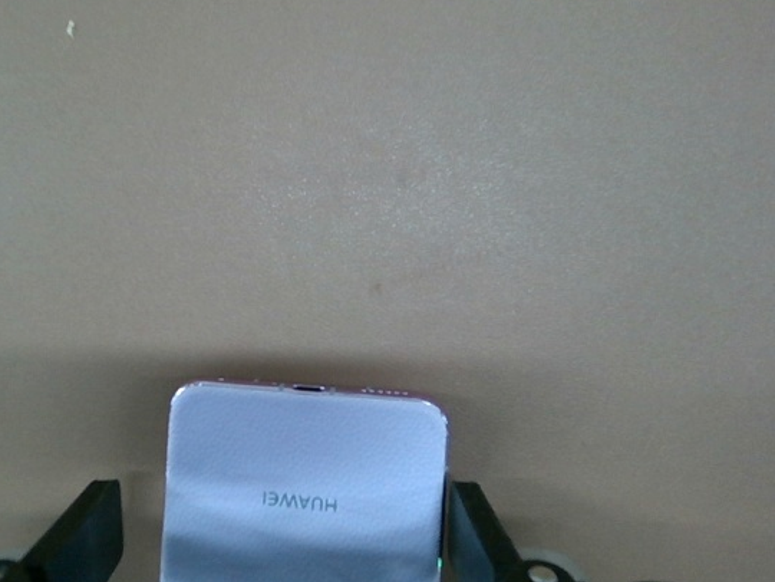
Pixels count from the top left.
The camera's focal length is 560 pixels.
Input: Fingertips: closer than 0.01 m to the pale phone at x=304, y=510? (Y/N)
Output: N.
